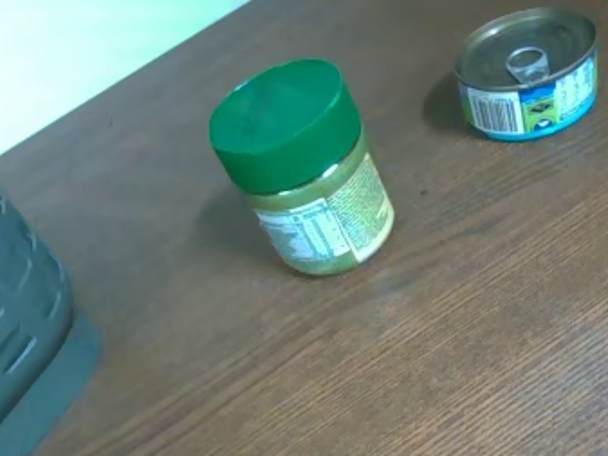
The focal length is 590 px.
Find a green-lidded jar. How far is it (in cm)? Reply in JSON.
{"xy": [287, 137], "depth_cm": 24.0}
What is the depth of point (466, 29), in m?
0.406
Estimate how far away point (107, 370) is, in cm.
31.4
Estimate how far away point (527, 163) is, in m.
0.306
